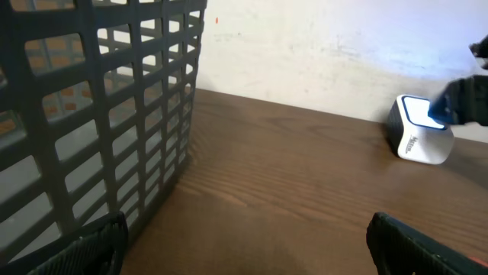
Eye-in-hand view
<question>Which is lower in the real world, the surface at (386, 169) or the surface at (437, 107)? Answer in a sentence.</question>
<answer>The one that's lower is the surface at (386, 169).</answer>
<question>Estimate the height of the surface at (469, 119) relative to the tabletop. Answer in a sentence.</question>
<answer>The surface at (469, 119) is 11.9cm above the tabletop.</answer>
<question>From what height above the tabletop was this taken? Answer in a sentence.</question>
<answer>The camera is 24.5cm above the tabletop.</answer>
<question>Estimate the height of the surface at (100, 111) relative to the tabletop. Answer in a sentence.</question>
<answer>The surface at (100, 111) is 17.4cm above the tabletop.</answer>
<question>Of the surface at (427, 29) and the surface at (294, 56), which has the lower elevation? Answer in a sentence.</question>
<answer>Of the surface at (427, 29) and the surface at (294, 56), the surface at (294, 56) is lower.</answer>
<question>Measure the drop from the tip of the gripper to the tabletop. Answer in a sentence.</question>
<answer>The fingertips are 16.6cm off the tabletop.</answer>
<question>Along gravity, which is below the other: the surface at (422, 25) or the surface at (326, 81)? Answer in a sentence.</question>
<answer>The one that's lower is the surface at (326, 81).</answer>
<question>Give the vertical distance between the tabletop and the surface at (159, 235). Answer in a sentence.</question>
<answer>Measured up from the tabletop, the surface at (159, 235) is at 0.0cm.</answer>
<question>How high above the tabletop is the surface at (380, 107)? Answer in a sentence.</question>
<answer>Relative to the tabletop, the height of the surface at (380, 107) is 3.5cm.</answer>
